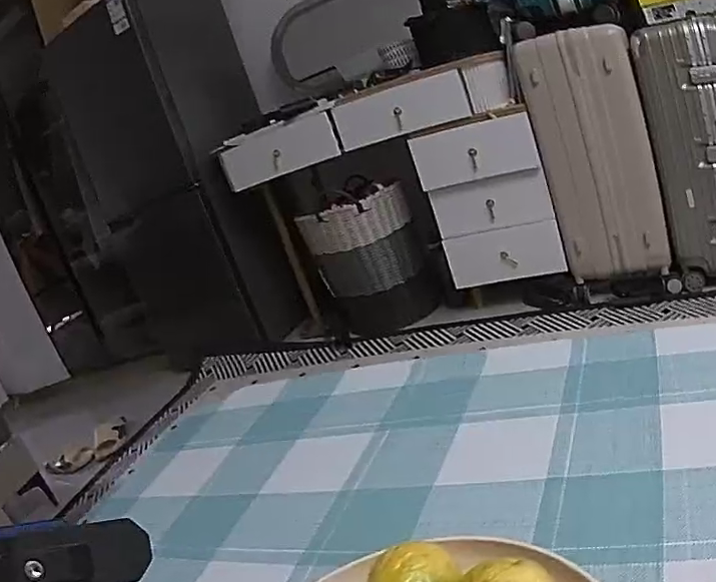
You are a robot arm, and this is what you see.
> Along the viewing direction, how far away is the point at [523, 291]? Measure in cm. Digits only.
179.6
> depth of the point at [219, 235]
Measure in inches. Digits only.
80.6
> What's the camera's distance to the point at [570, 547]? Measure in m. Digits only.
0.291
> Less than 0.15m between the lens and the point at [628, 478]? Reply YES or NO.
NO.
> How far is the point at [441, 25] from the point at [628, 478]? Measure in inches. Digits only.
60.2
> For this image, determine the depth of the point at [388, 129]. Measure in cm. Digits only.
172.0
